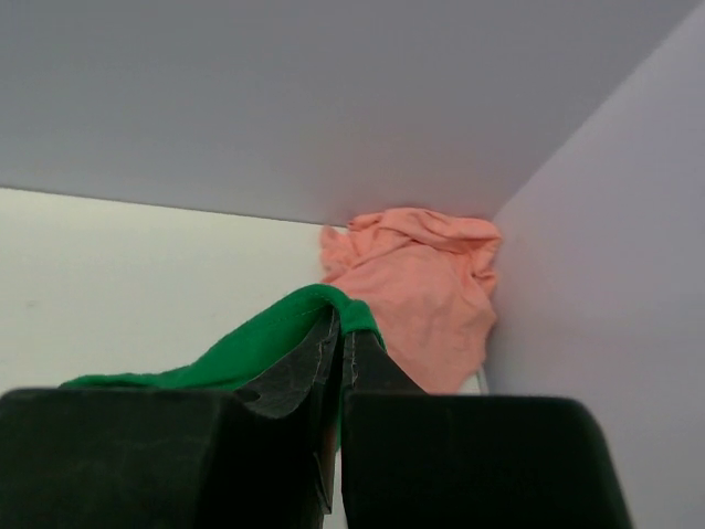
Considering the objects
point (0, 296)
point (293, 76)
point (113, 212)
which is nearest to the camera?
point (293, 76)

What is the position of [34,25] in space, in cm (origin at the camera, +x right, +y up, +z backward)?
(-25.1, 18.9, -34.4)

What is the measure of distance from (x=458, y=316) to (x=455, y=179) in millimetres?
182

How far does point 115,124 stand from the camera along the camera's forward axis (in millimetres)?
435

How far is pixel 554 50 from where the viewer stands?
39.7cm

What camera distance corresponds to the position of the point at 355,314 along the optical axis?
133mm

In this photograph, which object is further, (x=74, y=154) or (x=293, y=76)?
(x=74, y=154)

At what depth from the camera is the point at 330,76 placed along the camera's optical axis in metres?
0.41

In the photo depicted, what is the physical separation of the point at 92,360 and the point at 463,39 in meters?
0.47

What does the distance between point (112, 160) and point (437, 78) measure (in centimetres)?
35.8

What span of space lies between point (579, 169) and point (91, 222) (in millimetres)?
575

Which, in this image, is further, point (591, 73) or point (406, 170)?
point (406, 170)

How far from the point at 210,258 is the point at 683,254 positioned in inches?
19.58

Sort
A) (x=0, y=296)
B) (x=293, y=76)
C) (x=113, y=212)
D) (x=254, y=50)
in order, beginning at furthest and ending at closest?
1. (x=113, y=212)
2. (x=0, y=296)
3. (x=293, y=76)
4. (x=254, y=50)

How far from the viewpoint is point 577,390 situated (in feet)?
1.56

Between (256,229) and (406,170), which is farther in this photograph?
(256,229)

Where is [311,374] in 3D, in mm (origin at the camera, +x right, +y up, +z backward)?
(-8, -22, -87)

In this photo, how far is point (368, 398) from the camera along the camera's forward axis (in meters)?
0.03

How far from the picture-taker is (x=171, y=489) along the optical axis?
30mm

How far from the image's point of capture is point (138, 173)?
499mm

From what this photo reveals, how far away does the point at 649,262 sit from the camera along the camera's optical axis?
40.5 cm

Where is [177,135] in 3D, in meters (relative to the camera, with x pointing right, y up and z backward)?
(-0.183, 0.135, -0.455)

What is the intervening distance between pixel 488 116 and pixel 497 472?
0.49 m
